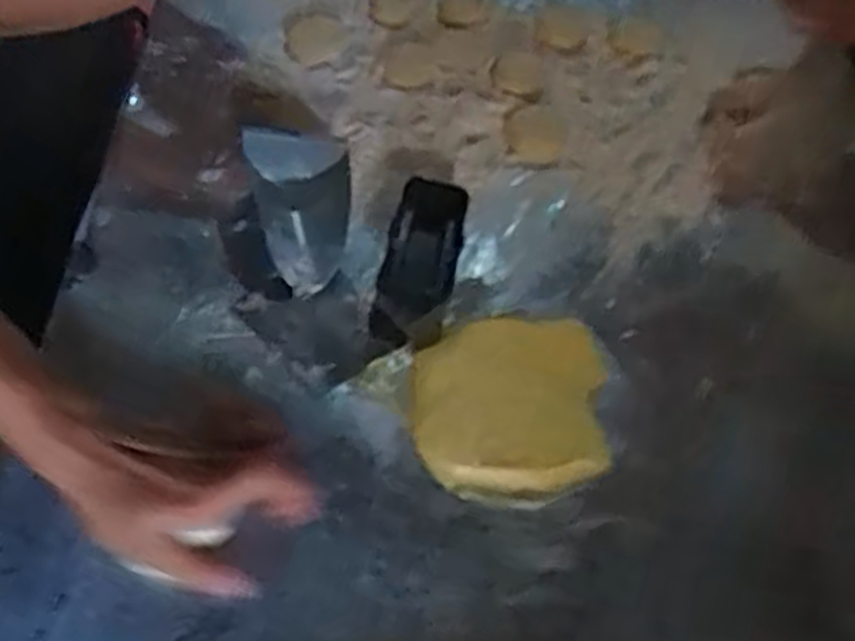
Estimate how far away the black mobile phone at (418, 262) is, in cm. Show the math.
Edges: (440, 181), (398, 347)
Actual size across the line of sight ~ 12.2 cm
Size in the image = sqrt((440 - 398)**2 + (347 - 181)**2) = 171 px
Focal length ~ 880 px
Distance from the camera = focal length * actual size / size in the image = 880 * 12.2 / 171 = 62.8 cm
